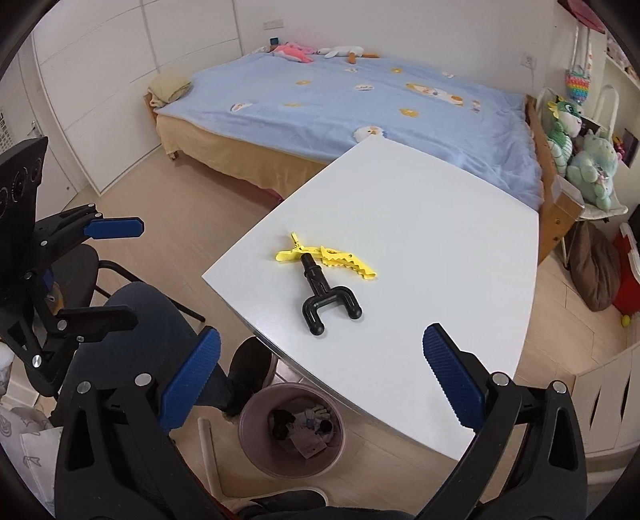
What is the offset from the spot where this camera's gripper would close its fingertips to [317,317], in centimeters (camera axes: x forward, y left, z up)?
(8.9, 0.4, -1.6)

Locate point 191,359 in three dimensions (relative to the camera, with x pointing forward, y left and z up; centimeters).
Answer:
(8.0, 4.9, -3.9)

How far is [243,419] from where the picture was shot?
0.393 meters

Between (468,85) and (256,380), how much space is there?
1.556 metres

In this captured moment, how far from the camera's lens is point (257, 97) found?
0.794m

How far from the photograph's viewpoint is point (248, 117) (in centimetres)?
67.1

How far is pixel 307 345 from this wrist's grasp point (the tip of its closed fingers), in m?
0.094

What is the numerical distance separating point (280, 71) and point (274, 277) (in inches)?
54.09

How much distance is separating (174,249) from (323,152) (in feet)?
2.556

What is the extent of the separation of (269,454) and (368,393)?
0.422 metres

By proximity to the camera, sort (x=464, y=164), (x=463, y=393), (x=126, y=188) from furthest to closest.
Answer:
1. (x=126, y=188)
2. (x=464, y=164)
3. (x=463, y=393)

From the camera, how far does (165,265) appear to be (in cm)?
89.6

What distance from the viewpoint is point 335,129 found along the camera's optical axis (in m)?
0.556

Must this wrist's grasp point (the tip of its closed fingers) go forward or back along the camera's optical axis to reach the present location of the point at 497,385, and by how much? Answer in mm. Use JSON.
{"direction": "back", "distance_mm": 70}

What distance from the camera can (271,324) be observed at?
22.7 centimetres

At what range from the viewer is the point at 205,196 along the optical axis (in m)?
1.114

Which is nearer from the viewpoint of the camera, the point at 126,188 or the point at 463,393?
the point at 463,393

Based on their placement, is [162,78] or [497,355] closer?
[497,355]

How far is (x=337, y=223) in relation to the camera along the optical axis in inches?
11.56

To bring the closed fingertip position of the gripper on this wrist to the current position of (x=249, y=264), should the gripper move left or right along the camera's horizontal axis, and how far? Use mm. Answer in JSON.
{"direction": "left", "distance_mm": 81}

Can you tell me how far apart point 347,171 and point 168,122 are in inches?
48.73

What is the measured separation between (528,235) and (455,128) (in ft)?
1.704

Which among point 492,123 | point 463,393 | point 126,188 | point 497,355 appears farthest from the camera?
point 126,188

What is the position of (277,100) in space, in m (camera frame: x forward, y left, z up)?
(0.741, 0.154, 0.570)

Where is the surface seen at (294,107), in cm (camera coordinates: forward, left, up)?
(65.7, 7.9, 47.2)

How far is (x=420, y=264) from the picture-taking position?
253mm

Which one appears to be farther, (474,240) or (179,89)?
(179,89)
